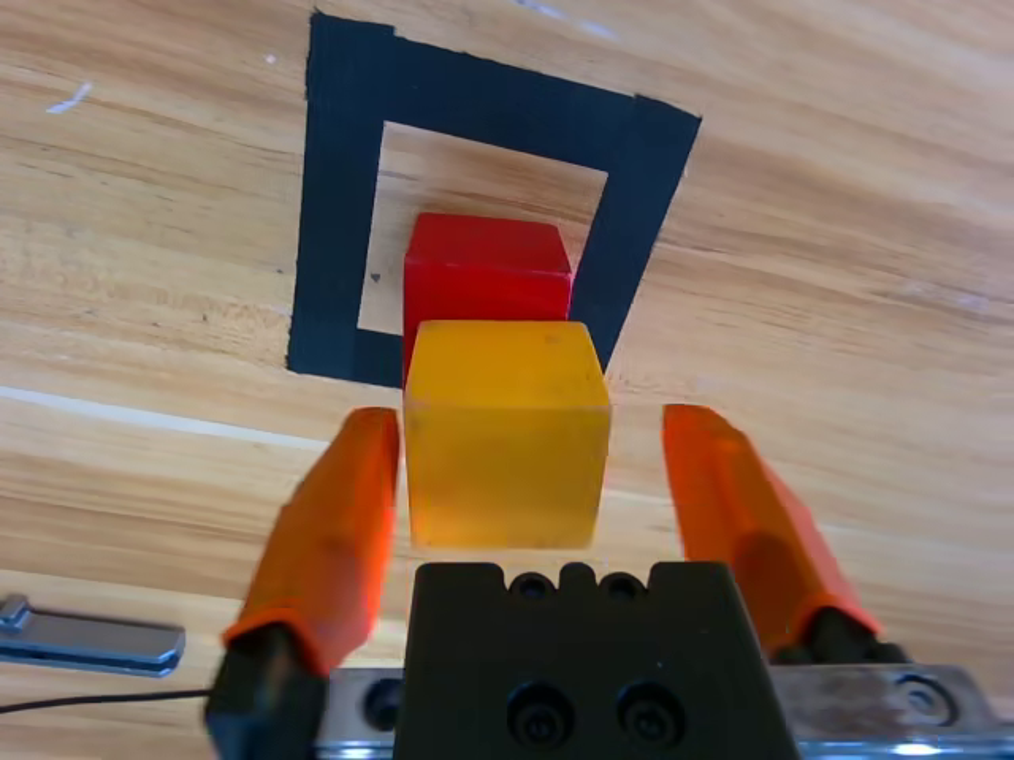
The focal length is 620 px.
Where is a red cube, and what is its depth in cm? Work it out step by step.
Location: (472, 268)
Endpoints: (404, 295), (569, 295)
Span in pixels = 569 - 404 = 165 px
Real span ≈ 3.8 cm
Distance from the camera = focal length * real span / span in pixels = 620 * 3.8 / 165 = 14.3 cm
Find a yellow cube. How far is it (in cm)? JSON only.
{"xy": [504, 396], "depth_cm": 12.0}
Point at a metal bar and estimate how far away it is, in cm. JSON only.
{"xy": [846, 711], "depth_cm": 7.4}
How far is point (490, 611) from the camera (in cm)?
7.5
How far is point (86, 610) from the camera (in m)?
0.262
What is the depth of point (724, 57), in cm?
15.7
